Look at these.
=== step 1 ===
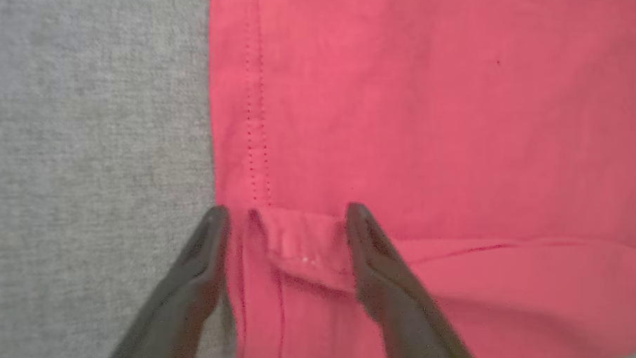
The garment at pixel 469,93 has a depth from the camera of 5.8 inches.
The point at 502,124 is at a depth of 6.0 inches.
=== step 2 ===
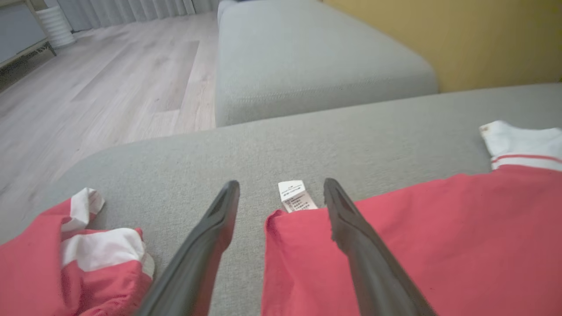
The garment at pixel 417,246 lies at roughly 6.6 inches from the camera.
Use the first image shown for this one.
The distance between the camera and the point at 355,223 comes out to 3.9 inches.
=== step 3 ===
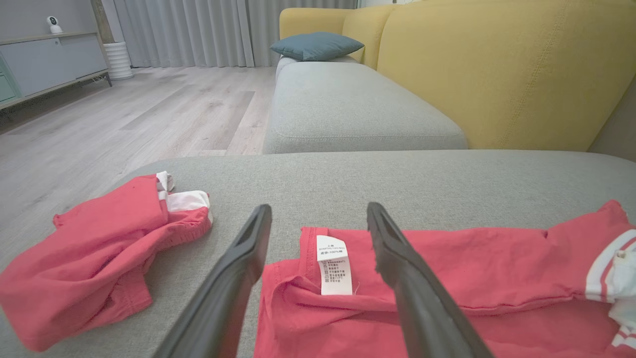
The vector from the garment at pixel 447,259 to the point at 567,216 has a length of 8.1 inches.
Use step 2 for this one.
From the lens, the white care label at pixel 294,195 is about 8.4 inches away.
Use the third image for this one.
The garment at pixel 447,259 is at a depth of 9.1 inches.
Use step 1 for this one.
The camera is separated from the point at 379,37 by 5.0 inches.
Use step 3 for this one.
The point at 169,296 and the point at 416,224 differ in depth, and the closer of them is the point at 169,296.
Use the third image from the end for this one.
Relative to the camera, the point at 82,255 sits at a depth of 3.4 inches.
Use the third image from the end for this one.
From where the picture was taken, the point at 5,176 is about 3.2 inches away.
